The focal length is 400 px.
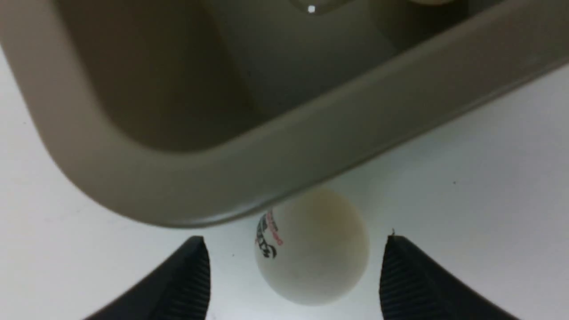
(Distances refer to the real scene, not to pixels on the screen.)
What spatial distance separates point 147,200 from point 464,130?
125 mm

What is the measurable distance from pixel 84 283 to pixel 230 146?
0.436 ft

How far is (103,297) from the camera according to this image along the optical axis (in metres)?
0.17

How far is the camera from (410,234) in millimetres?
155

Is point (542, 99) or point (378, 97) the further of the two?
point (542, 99)

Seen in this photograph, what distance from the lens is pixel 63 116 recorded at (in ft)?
0.26

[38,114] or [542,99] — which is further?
[542,99]

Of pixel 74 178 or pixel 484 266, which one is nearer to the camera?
pixel 74 178

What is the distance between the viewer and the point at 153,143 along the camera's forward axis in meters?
0.08

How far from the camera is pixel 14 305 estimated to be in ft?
0.57

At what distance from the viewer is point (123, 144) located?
3.07 inches

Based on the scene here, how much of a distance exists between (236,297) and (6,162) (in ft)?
0.39

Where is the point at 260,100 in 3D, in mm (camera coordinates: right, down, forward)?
(-11, -27, 168)

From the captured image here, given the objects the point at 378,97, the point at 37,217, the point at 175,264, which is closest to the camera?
the point at 378,97

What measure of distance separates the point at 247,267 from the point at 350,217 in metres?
0.05

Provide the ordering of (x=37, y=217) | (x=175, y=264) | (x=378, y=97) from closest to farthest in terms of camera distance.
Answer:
(x=378, y=97) < (x=175, y=264) < (x=37, y=217)

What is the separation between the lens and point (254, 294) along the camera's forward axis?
0.529ft

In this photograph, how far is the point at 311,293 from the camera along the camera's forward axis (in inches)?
5.00

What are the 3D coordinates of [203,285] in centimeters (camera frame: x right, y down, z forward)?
(-2.3, 3.3, 11.0)

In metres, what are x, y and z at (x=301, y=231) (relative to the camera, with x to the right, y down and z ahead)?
(0.005, 0.021, 0.125)

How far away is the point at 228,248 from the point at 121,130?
0.311 feet

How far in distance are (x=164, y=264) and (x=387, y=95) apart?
64mm

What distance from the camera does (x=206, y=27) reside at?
0.551 ft
